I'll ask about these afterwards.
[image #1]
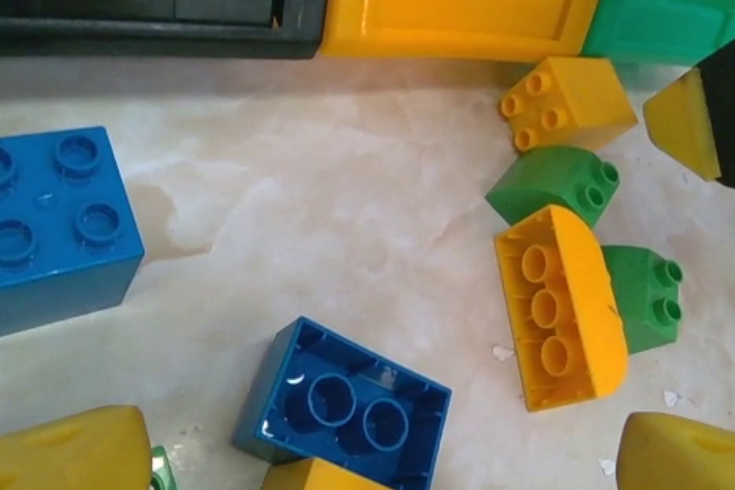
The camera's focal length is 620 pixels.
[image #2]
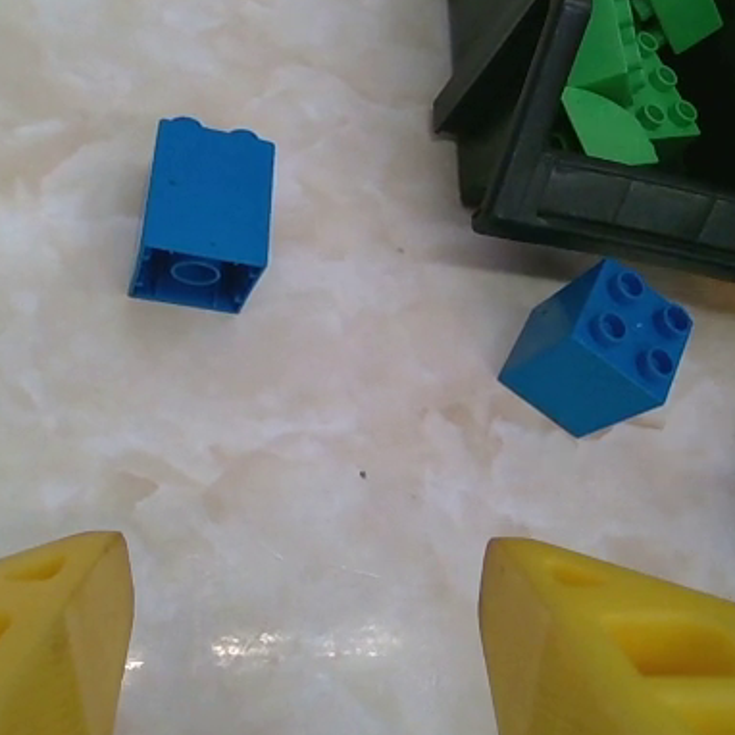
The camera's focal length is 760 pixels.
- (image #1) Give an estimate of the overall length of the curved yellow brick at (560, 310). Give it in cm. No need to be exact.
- Approximately 6 cm
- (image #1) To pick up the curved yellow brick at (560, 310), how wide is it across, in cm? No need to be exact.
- Approximately 4 cm
